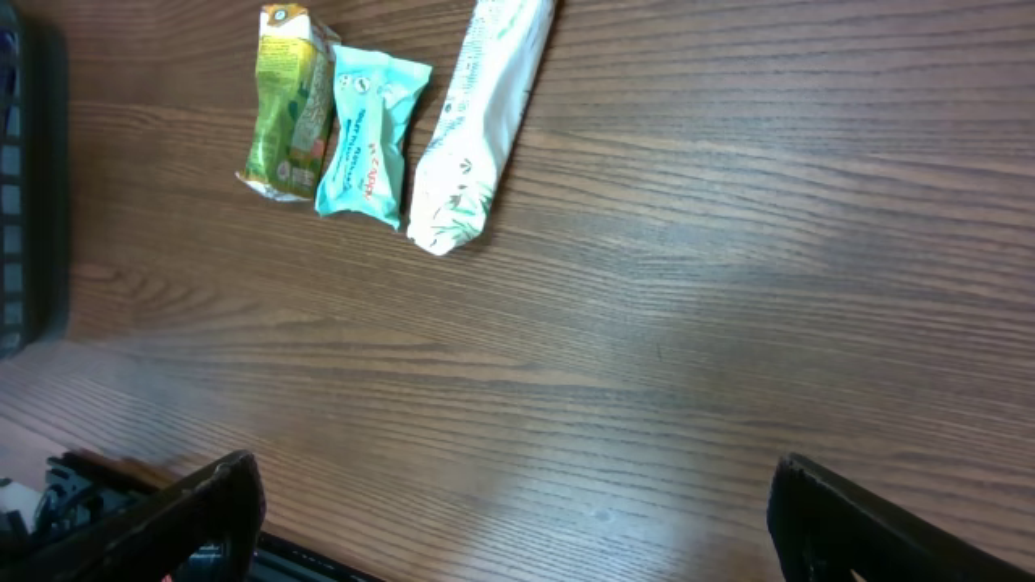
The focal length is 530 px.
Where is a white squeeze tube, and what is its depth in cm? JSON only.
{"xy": [461, 164], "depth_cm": 35.3}
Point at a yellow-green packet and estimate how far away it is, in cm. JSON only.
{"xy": [296, 39], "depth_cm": 36.3}
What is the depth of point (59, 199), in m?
0.527
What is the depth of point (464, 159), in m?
0.352
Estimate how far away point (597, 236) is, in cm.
35.7
